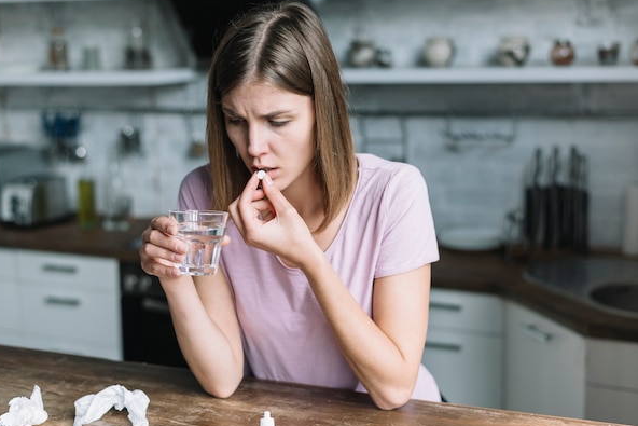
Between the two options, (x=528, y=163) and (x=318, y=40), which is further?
(x=528, y=163)

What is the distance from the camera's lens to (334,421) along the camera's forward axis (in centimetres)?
151

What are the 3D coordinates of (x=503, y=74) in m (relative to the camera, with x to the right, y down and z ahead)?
(0.70, -0.52, 3.09)

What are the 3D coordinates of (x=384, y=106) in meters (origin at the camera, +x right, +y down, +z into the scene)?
(0.28, -0.46, 3.54)

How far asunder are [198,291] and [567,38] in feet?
6.75

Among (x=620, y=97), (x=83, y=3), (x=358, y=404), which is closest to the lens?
(x=358, y=404)

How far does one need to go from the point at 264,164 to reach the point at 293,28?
30 cm

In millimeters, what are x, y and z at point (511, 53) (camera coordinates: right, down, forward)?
(733, -608, 3132)

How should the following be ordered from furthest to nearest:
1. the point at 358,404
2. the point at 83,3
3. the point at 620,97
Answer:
the point at 83,3 > the point at 620,97 > the point at 358,404

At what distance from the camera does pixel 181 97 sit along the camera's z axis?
12.7ft

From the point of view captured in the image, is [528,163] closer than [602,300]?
No

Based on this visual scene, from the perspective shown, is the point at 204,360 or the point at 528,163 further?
the point at 528,163

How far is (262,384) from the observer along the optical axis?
5.65 feet

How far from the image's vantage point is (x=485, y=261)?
3.11m

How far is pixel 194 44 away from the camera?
362cm

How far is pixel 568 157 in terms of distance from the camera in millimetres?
3298

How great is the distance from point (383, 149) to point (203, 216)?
216 centimetres

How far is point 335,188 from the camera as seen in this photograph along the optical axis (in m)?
1.79

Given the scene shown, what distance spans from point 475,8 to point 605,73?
2.02 ft

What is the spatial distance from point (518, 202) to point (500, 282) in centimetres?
67

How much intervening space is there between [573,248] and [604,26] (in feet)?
2.85

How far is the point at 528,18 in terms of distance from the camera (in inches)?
128

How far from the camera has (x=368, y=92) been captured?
3547 mm
